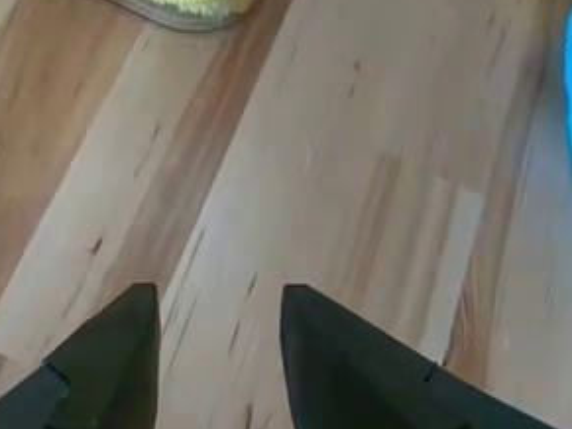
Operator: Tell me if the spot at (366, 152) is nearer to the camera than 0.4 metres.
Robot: Yep.
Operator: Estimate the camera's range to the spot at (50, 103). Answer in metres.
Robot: 0.193 metres.
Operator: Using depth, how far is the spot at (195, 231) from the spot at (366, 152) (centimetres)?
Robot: 6.5 centimetres.
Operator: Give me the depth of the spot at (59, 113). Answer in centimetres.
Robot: 19.3 centimetres.
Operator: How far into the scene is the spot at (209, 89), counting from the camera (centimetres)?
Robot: 21.0 centimetres.
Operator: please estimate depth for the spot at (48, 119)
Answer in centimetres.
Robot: 19.1 centimetres.
